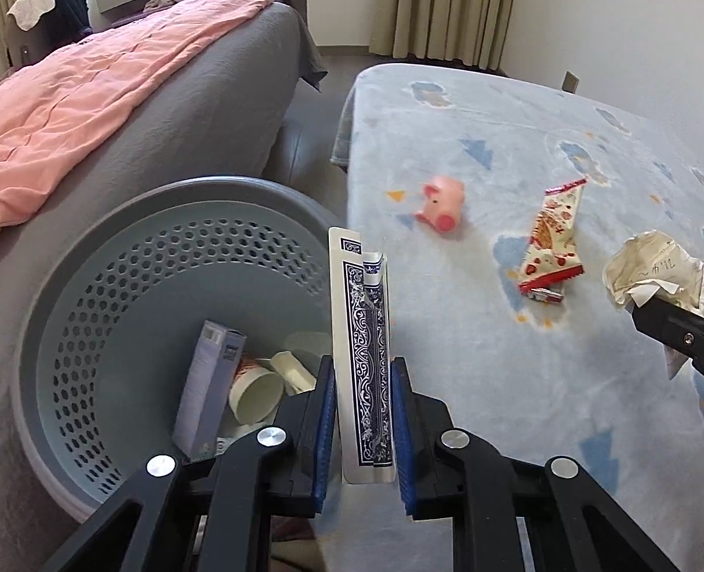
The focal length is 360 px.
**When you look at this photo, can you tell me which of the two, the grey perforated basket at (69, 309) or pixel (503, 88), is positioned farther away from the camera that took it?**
pixel (503, 88)

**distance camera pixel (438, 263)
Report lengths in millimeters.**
around 238 millimeters

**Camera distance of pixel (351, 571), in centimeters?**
around 12.8 centimeters

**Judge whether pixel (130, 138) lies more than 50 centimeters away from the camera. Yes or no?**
no

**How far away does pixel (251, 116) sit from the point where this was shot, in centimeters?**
around 59.8 centimeters

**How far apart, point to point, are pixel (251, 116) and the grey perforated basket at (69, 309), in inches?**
around 19.8 inches

